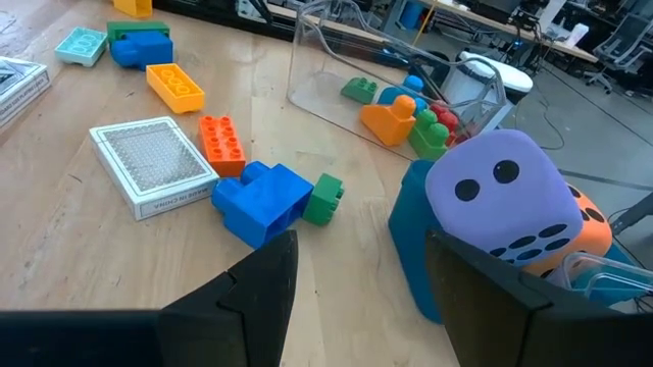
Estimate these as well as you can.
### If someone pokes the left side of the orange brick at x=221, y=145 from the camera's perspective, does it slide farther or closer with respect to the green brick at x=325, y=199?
Closer.

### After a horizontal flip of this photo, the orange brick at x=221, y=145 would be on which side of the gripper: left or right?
Right.

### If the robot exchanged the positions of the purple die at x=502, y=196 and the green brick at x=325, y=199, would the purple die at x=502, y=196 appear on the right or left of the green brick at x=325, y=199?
Left.

